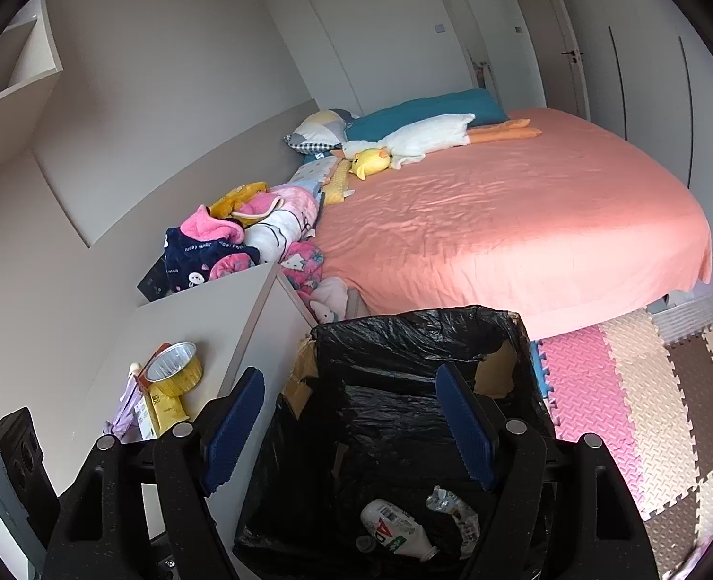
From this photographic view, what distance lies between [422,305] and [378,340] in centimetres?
45.5

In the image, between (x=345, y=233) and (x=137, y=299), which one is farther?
(x=345, y=233)

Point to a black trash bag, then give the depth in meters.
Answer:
[421,318], 0.395 meters

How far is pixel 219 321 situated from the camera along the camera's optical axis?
1.318ft

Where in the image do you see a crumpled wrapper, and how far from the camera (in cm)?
[459, 512], 31.0 cm

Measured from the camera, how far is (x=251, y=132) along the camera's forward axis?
1.304 m

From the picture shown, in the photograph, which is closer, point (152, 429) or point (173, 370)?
point (152, 429)

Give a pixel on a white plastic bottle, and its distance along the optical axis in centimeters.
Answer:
(395, 526), 32.3 centimeters

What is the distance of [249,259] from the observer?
0.664m

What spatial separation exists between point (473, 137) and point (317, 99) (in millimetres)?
1778

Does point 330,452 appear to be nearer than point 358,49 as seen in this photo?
Yes

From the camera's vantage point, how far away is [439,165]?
1213mm

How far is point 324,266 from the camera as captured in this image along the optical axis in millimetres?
895

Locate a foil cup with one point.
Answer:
[175,368]

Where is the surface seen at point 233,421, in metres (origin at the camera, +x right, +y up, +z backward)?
(-0.039, -0.042, -0.080)

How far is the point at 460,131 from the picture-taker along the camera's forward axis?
1283 millimetres

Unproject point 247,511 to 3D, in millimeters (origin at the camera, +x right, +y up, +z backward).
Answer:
(-128, -264, -254)

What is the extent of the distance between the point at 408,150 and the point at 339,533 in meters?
1.530

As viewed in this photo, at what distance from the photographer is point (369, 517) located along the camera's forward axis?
34.4cm

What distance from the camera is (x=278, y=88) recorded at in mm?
1688

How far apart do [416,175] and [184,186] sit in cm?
95.8
